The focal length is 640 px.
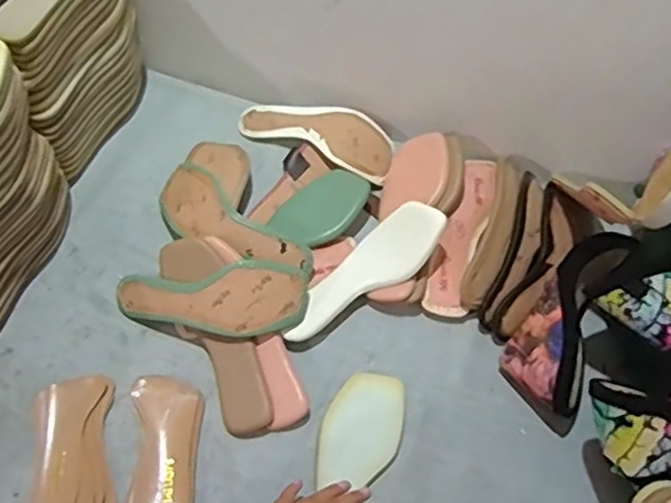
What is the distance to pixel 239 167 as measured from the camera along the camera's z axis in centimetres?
86.9

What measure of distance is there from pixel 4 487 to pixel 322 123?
23.76 inches

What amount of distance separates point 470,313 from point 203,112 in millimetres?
483

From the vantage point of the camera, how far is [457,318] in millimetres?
792

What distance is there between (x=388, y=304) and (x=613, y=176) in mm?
344

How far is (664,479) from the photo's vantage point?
2.065ft

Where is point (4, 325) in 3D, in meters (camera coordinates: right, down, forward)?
(-0.401, 0.088, 0.717)

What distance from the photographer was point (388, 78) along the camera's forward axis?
0.889 meters

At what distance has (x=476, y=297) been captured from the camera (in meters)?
0.783

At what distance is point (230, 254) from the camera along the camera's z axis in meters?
0.758

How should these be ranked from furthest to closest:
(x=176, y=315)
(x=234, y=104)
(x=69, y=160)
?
(x=234, y=104) > (x=69, y=160) > (x=176, y=315)

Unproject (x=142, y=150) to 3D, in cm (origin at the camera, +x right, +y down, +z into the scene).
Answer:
(-28.2, -14.7, 90.5)

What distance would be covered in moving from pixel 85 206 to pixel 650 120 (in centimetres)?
71.2

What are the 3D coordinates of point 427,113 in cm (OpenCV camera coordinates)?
(12.1, -18.8, 92.3)

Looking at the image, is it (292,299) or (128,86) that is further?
(128,86)

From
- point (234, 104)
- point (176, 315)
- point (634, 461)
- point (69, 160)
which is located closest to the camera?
point (634, 461)

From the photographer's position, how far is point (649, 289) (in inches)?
27.01

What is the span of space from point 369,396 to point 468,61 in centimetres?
44.5

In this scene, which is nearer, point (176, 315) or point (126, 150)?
point (176, 315)

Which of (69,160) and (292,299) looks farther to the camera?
(69,160)

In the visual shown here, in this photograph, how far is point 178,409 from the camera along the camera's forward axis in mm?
673

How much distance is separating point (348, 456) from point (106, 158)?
537mm

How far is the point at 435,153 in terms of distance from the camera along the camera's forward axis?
85.9 cm
